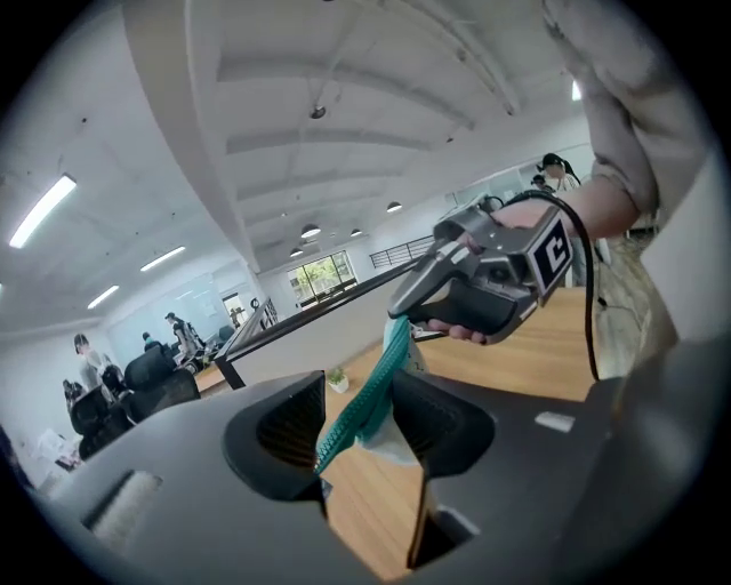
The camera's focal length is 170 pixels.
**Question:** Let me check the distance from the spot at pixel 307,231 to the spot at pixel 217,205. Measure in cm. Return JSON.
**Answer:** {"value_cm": 292.7}

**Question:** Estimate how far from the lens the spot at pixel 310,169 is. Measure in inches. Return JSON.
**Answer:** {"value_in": 141.4}

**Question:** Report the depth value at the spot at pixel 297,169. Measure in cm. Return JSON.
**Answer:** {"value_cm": 340.1}

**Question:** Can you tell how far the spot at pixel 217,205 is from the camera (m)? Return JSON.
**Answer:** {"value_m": 1.304}

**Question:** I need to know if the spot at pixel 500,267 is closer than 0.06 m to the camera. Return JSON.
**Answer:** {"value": false}

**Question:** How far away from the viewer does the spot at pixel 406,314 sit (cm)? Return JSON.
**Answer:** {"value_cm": 18.2}

